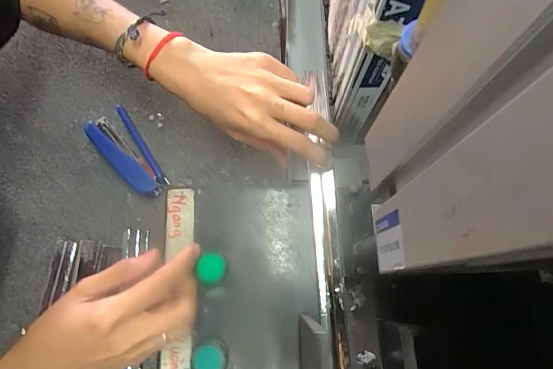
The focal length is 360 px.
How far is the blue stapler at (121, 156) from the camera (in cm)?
39.3
